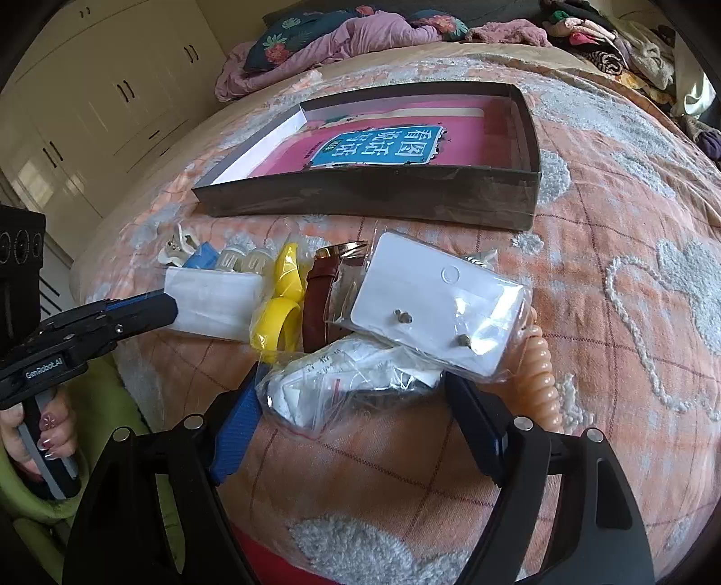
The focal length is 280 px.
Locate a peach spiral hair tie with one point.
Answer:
(541, 374)

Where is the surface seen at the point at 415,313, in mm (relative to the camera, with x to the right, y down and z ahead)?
(22, 7, 105)

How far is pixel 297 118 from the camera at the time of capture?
343mm

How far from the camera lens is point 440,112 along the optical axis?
0.264 meters

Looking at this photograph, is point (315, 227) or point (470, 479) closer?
point (470, 479)

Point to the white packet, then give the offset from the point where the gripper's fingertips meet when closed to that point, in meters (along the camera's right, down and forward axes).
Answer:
(212,305), offset (-0.086, -0.031, 0.017)

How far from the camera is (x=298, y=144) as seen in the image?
306 millimetres

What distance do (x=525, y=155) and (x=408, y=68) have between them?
54.5cm

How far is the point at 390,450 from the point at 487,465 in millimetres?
50

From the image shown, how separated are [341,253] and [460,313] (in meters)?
0.074

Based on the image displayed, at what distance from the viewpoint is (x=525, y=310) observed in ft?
0.330

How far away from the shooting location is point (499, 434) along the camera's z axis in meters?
0.065

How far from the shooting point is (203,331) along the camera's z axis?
15.2 centimetres

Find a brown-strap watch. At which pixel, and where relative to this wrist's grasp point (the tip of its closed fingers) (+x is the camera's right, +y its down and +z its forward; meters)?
[320,293], offset (-0.019, -0.038, 0.004)

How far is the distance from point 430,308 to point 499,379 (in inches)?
1.59

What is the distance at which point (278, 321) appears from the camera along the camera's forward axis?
118mm

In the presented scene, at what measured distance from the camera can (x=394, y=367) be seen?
0.101m

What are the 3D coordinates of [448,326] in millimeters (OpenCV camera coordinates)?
(34, 12, 101)

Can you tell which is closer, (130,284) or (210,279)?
(210,279)

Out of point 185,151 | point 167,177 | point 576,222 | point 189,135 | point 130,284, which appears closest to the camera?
point 576,222
